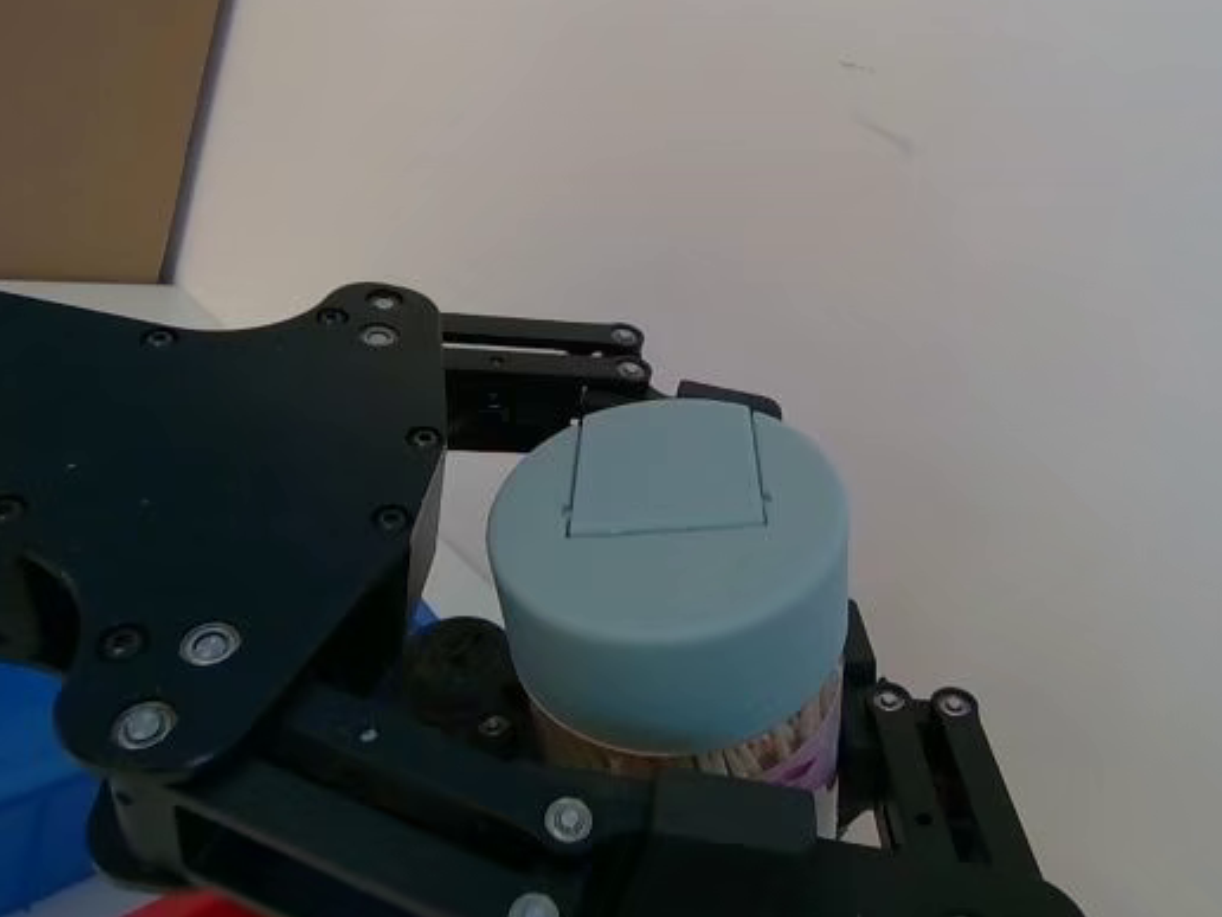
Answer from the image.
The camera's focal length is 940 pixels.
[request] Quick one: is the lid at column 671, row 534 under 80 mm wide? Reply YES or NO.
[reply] YES
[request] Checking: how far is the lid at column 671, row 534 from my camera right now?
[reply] about 11.2 cm
